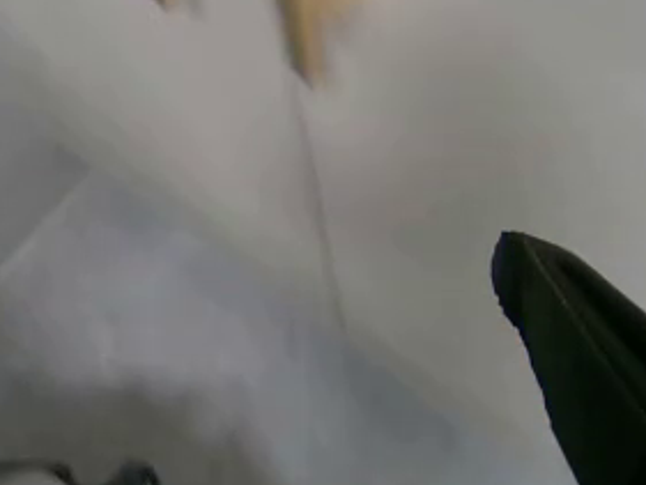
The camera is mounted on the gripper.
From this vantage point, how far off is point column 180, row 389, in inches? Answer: 33.0 inches.
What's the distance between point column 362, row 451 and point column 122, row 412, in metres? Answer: 0.276 metres.
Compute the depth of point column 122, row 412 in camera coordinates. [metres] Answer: 0.843 metres.
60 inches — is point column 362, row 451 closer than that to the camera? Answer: Yes.
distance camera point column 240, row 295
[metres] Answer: 0.875 metres.
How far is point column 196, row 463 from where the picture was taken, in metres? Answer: 0.803 metres.
